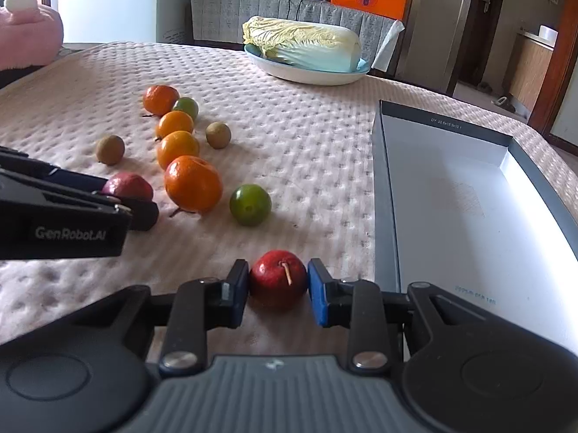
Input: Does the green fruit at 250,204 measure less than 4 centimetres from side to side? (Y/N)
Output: Y
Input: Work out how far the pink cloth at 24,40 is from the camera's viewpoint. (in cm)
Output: 34.9
